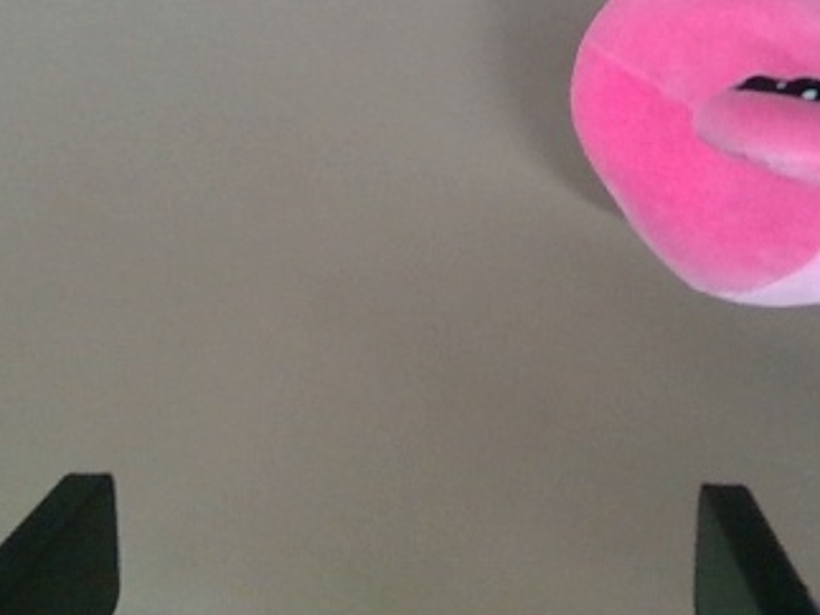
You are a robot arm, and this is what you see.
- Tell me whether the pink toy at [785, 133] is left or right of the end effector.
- Right
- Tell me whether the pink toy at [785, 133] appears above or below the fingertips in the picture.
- Above
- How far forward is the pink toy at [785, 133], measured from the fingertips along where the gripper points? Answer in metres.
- 0.151 m
